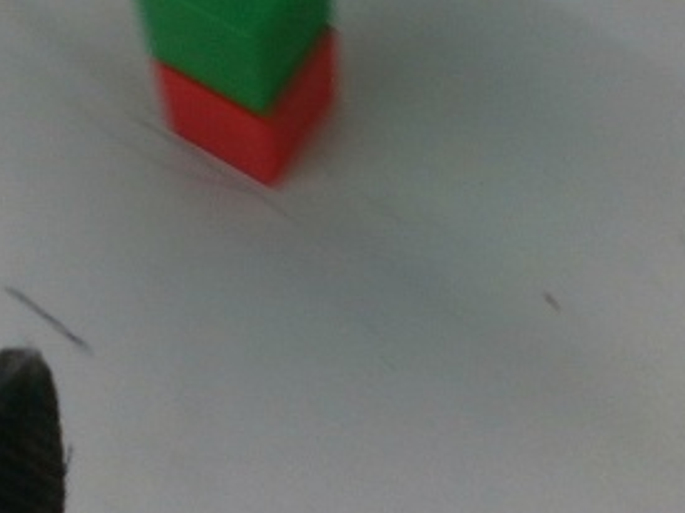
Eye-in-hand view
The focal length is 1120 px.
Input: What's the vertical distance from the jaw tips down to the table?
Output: Approximately 11.1 inches.
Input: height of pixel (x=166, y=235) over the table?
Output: Approximately 0.0 inches.
